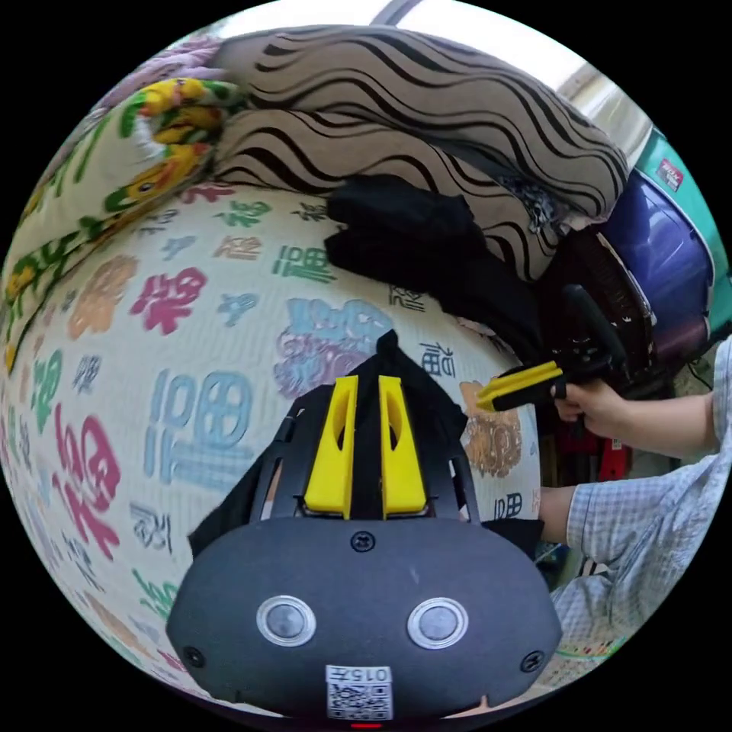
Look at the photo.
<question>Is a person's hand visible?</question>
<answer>Yes, a hand is visible on the right.</answer>
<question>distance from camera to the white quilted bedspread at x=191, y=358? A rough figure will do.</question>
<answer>Approximately 23 centimetres.</answer>
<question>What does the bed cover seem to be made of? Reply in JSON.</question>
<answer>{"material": "fabric"}</answer>
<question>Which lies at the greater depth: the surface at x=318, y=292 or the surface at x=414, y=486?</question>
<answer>The surface at x=318, y=292 is further.</answer>
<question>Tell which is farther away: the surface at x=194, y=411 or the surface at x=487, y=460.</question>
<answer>That's the surface at x=487, y=460.</answer>
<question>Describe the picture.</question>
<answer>A fisheye view shows a gripper with yellow jaws over a bed with a colourful character-print cover, dark cloth and patterned bedding, while a person at the right holds another yellow-tipped gripper.</answer>
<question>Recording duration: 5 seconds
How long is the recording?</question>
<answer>The recording is 5 seconds long.</answer>
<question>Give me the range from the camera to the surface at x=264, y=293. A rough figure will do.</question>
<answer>Around 30 centimetres.</answer>
